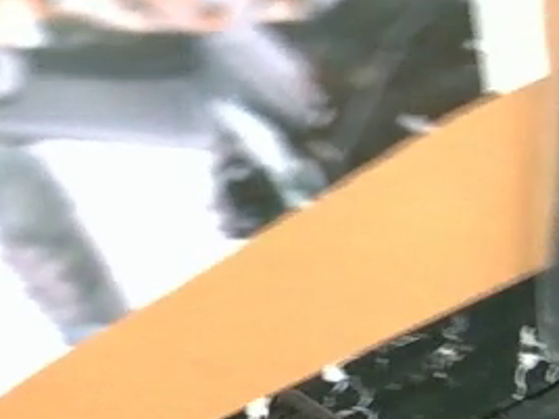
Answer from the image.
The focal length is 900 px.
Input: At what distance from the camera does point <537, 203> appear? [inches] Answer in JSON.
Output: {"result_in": 14.3}
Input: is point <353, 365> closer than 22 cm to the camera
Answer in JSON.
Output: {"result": false}
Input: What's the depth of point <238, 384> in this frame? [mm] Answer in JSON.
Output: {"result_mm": 328}
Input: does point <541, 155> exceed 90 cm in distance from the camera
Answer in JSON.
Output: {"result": false}
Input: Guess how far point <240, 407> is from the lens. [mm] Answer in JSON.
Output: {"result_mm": 335}
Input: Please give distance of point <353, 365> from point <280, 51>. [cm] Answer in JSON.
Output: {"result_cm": 14.7}
